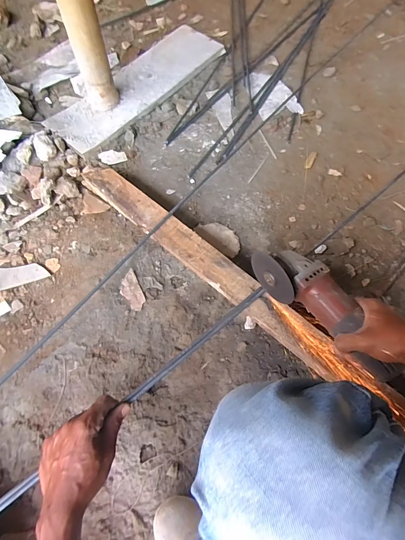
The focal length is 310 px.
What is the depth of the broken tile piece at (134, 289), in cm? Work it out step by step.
Edge pixels: (124, 276), (140, 311)
Physical size ~ 7.6 cm
Apparent size = sqrt((140 - 124)**2 + (311 - 276)**2) = 38 px
Distance = focal length * physical size / apparent size = 310 * 7.6 / 38 = 62.0 cm
